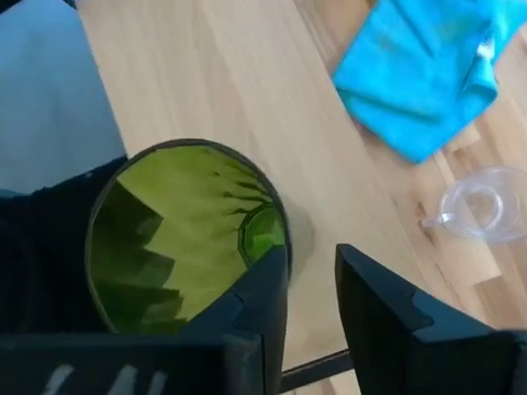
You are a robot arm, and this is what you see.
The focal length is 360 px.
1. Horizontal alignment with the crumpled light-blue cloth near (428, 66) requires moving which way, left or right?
Right.
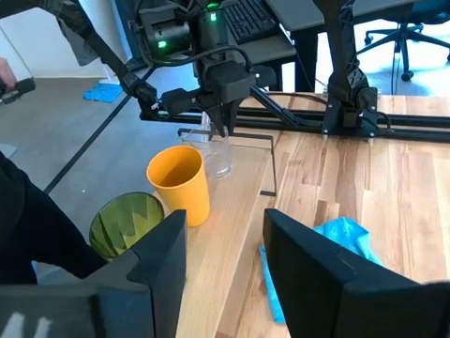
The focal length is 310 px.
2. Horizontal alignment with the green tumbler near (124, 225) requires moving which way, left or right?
Left.
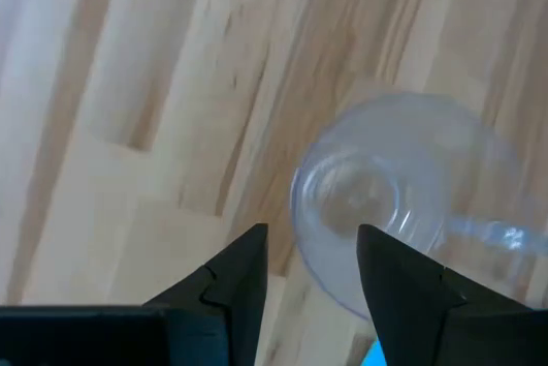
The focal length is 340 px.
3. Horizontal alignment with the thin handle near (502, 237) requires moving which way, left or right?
Right.
